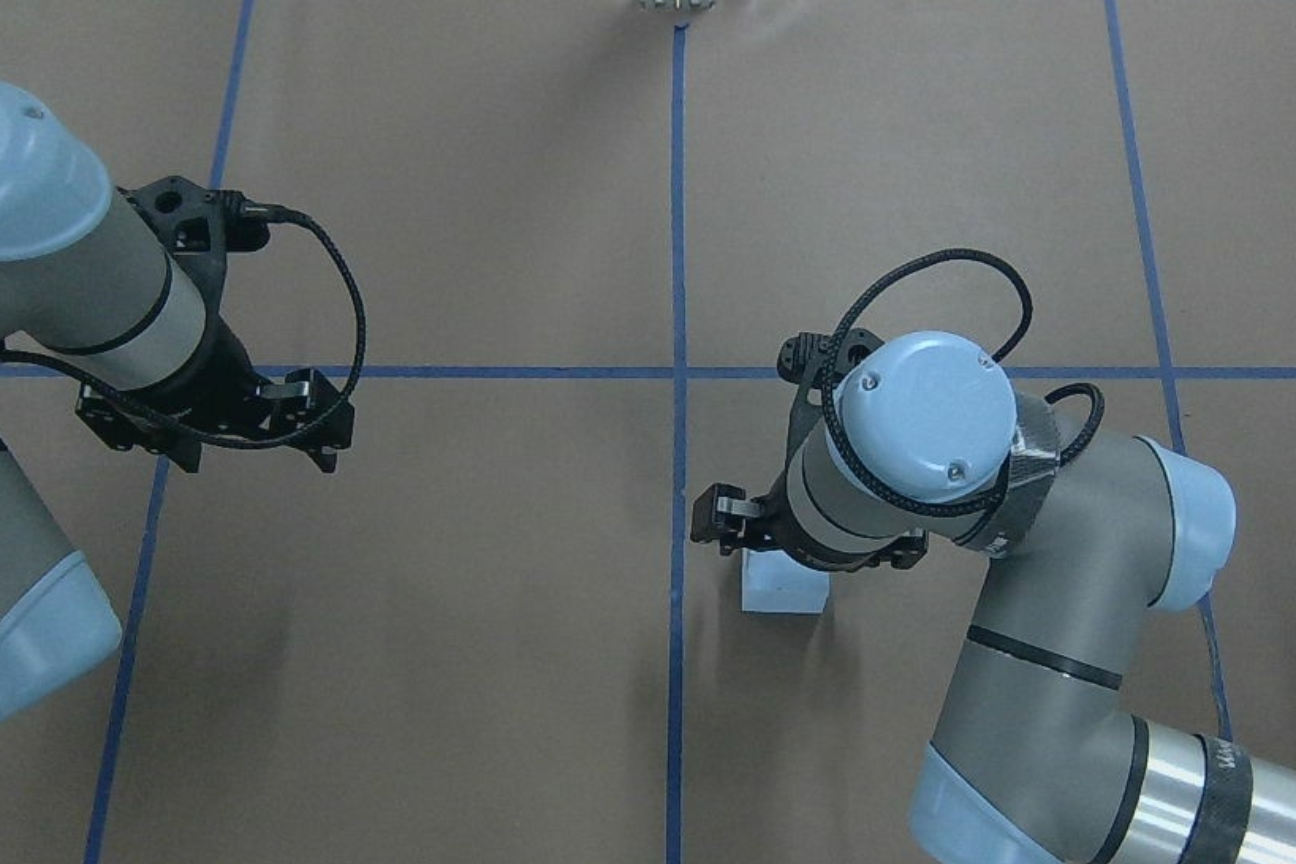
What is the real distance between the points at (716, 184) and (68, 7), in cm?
62.9
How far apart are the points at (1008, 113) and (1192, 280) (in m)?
0.221
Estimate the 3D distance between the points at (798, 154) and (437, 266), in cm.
33.0
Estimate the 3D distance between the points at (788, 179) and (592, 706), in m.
0.490
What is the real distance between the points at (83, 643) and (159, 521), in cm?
39.3
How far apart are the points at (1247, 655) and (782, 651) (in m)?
0.346
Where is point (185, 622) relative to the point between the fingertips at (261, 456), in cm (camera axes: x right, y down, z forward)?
-8.9, 12.0, 8.2
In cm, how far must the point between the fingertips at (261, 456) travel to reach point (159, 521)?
17.1
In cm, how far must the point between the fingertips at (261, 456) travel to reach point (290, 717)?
19.3
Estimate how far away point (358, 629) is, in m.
0.822
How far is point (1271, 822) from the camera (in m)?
0.490
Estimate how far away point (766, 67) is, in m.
1.016
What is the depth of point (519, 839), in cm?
76.7
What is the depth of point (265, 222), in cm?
61.9
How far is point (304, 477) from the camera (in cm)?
86.1
